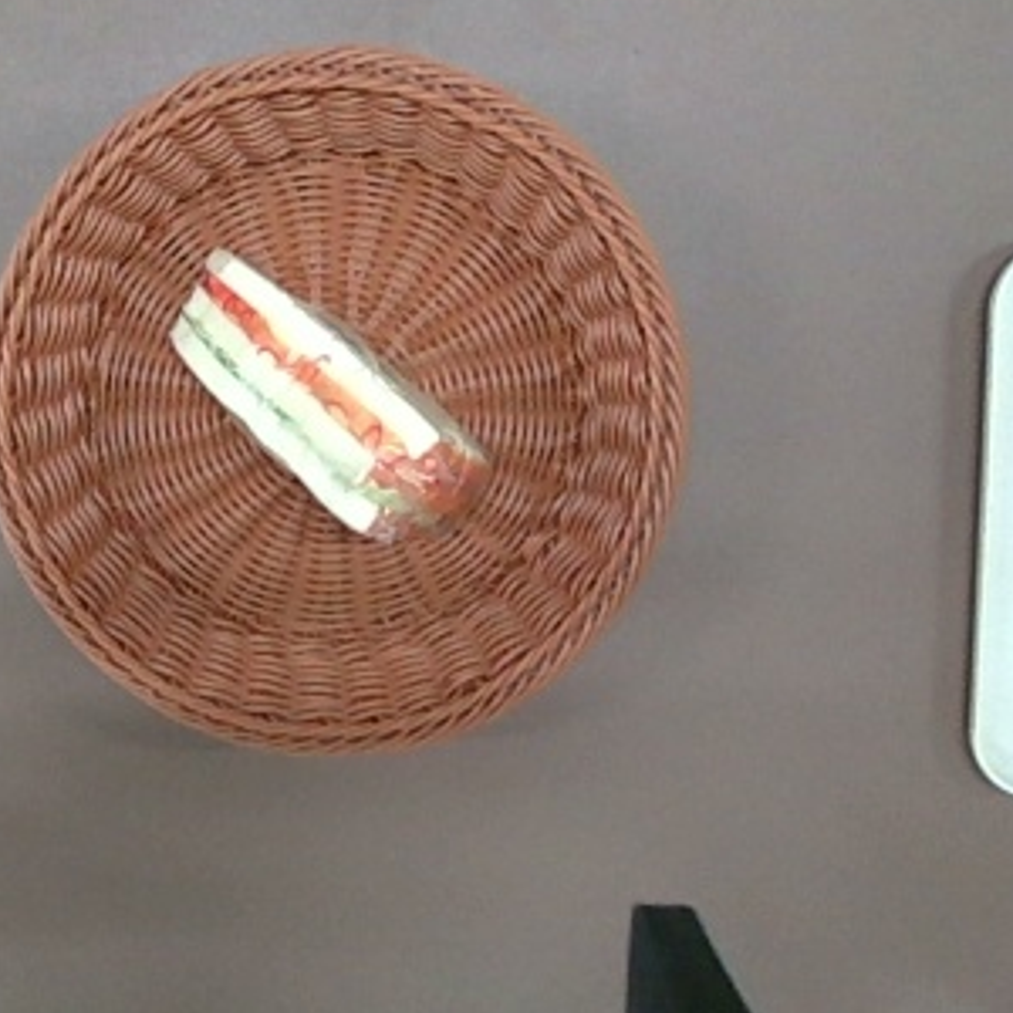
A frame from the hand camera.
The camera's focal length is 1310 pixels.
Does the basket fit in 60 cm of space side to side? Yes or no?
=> Yes.
